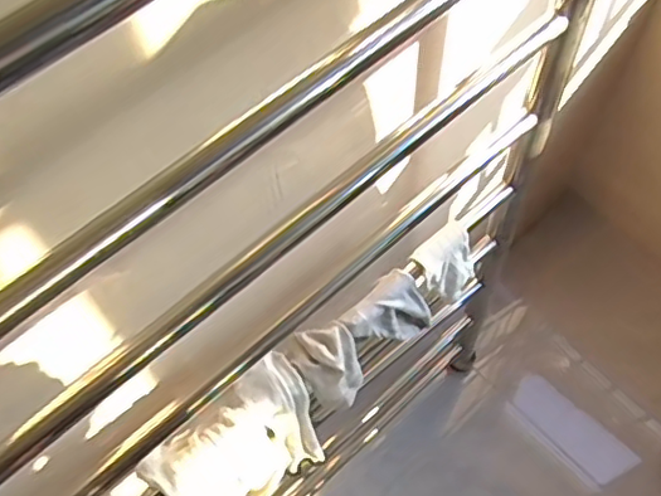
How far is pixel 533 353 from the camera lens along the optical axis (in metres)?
2.121

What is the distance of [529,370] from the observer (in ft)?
7.229

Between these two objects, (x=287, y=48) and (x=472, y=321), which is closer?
(x=287, y=48)

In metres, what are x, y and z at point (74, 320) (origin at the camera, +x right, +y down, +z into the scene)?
(-0.226, 0.066, 0.656)

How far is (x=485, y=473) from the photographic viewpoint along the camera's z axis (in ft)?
4.269

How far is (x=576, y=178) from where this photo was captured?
4.986 ft

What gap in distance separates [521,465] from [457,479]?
14.4 centimetres

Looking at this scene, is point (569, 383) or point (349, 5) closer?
point (349, 5)

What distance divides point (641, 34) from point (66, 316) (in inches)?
39.80

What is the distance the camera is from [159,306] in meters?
0.775

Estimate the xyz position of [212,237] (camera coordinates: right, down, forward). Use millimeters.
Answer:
(-127, -10, 797)

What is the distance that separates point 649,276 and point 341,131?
925mm

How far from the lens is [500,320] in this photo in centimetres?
214.6

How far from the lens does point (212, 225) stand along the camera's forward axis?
79.6cm

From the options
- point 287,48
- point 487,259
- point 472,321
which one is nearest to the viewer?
point 287,48

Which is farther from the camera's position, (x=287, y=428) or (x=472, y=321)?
(x=472, y=321)

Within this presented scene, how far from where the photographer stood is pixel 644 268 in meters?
1.521

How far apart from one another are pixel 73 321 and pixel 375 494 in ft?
2.524

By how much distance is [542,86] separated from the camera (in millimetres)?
704

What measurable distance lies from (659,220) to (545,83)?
862 millimetres

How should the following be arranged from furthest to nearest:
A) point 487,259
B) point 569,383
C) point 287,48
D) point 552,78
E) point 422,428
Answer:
1. point 569,383
2. point 422,428
3. point 487,259
4. point 552,78
5. point 287,48

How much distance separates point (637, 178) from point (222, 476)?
1059 mm

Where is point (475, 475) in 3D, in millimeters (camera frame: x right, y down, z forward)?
(270, 424, 1296)
